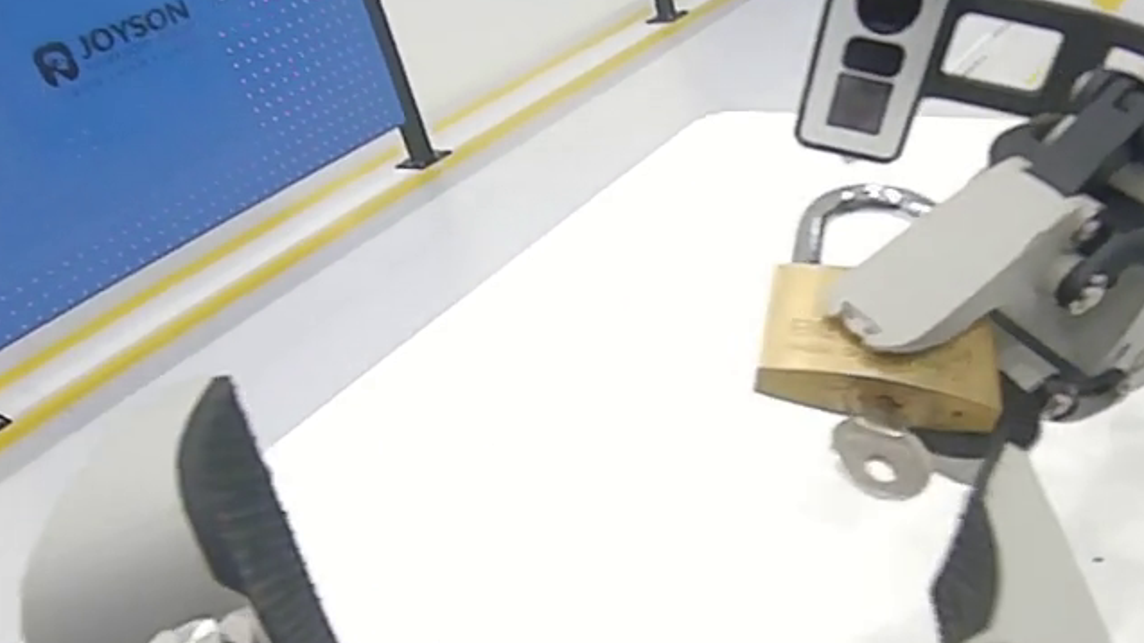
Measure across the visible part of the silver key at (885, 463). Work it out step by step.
True span ~ 1.9 cm
Edges: (833, 449), (931, 477)
Span in pixels = sqrt((931 - 833)**2 + (477 - 449)**2) = 102 px
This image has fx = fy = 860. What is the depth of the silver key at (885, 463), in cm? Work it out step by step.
Depth = focal length * true span / span in pixels = 860 * 1.9 / 102 = 16.0 cm
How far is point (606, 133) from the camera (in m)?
2.584
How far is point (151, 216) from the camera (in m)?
2.044
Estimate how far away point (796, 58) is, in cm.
285.7
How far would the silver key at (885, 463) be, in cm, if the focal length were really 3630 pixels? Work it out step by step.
Depth = focal length * true span / span in pixels = 3630 * 1.9 / 102 = 67.6 cm
